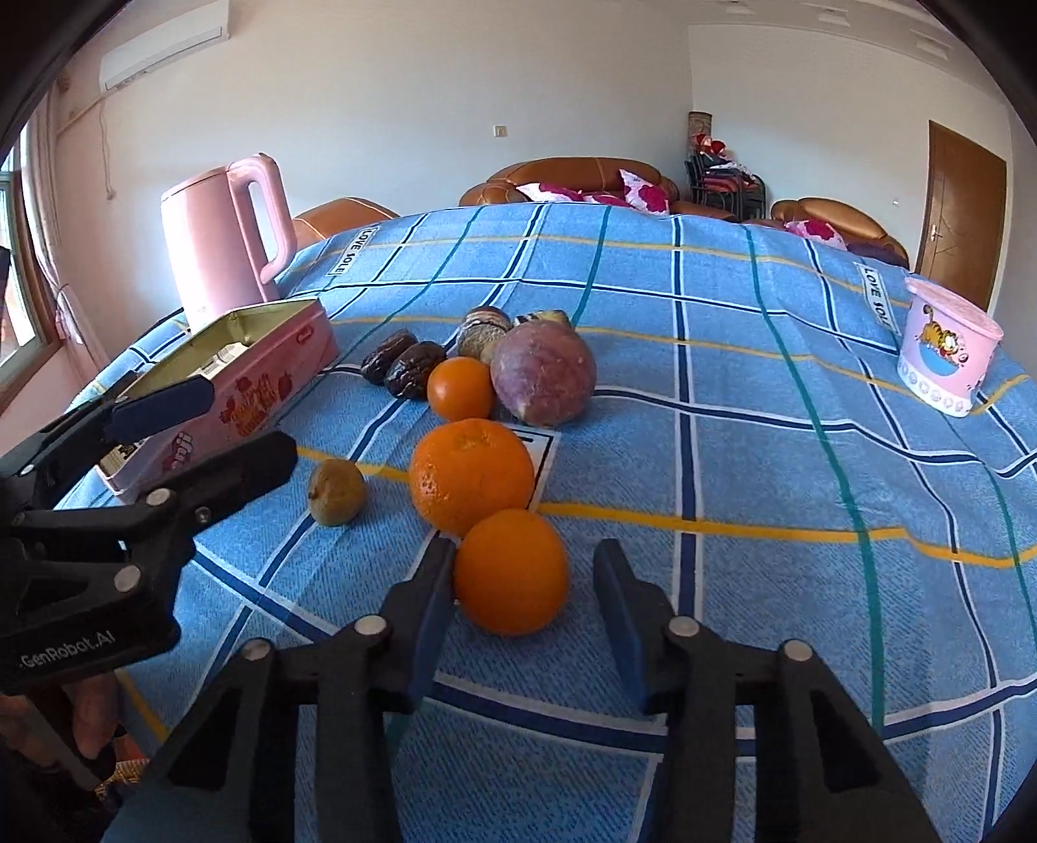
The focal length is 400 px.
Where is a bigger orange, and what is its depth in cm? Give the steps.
Location: (472, 474)
Endpoints: (412, 498), (526, 447)
Apparent span = √((526 - 412)² + (498 - 447)²) = 125 px
True span ≈ 4.5 cm
Distance from the camera = focal length × true span / apparent span = 400 × 4.5 / 125 = 14.4 cm
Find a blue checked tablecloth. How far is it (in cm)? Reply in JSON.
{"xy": [746, 454], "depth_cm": 16.4}
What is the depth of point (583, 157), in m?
2.431
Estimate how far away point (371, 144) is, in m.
1.745
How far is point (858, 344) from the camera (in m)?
0.254
